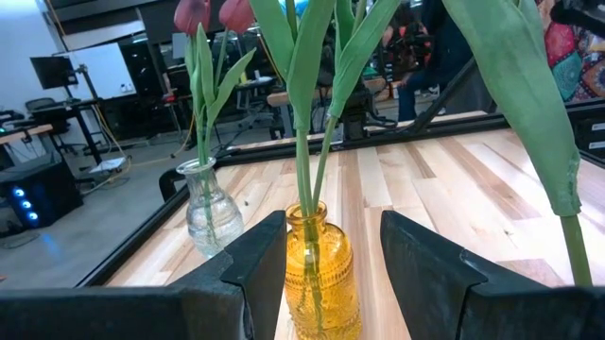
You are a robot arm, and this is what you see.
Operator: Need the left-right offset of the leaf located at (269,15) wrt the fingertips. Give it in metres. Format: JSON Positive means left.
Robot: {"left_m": 0.027}
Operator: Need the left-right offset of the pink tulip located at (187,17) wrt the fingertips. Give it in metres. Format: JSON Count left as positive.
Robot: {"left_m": 0.142}
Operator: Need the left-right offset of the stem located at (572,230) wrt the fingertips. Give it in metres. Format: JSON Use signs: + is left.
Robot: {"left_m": -0.082}
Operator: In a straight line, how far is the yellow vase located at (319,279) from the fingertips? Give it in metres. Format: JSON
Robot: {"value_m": 0.137}
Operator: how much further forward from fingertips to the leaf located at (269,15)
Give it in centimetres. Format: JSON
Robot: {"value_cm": 6.2}
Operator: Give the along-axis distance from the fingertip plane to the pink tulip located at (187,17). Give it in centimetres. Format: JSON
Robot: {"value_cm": 28.0}
